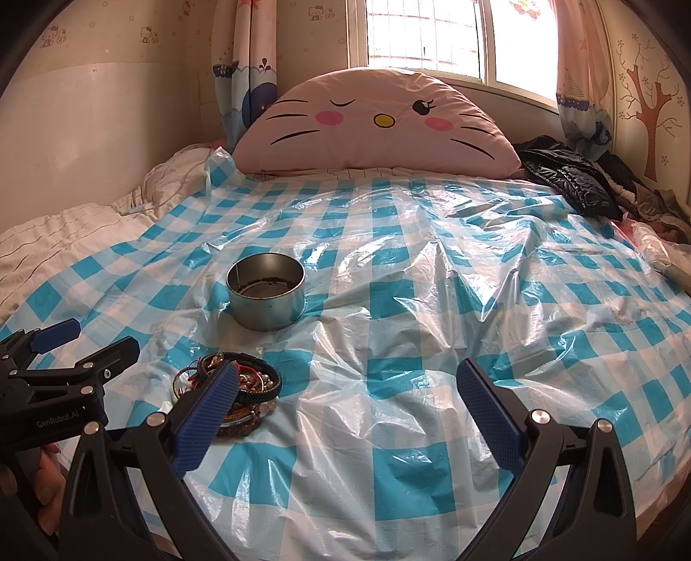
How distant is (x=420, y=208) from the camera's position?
56.5cm

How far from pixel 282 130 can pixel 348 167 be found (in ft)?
0.928

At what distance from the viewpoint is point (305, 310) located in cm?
32.6

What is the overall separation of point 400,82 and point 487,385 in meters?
1.063

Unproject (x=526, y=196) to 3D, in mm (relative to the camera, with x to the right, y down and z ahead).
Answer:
(557, -288, 649)

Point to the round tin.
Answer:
(266, 298)

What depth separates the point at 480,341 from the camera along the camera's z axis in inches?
10.18

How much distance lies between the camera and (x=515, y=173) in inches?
30.43

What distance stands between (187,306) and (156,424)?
30.9cm

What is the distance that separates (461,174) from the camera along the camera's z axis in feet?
2.660

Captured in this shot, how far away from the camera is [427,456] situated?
15.3 centimetres

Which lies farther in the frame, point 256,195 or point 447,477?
point 256,195

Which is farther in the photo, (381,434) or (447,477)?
(381,434)

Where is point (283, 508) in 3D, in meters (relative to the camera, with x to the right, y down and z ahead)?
(-0.039, 0.134, 0.117)

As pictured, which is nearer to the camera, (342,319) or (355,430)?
(355,430)

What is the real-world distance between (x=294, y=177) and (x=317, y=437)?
2.903 ft

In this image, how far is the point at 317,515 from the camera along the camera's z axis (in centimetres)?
11.9

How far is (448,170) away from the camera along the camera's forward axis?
814 mm
